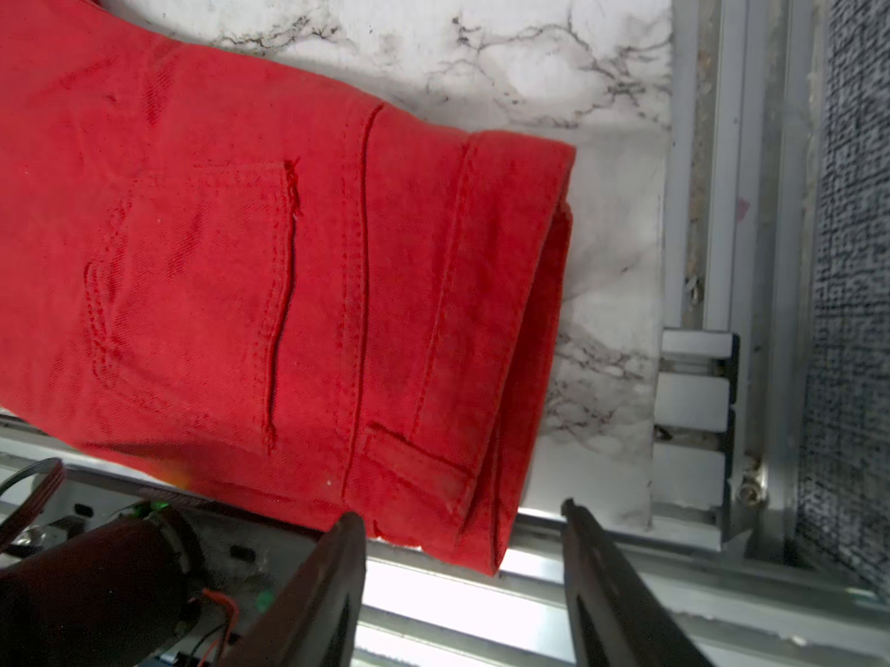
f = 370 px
* **EE vertical move in image to aim at the metal rail seen at 461,613:** down
* **Fingers up or down in cam image for the waistband seen at 495,322:** up
* **the waistband seen at 495,322 lateral offset from jaws:** right: 0.4 inches
* **the waistband seen at 495,322 axial distance ahead of gripper:** 2.4 inches
* **tool tip to the metal rail seen at 461,613 along axis:** 1.4 inches
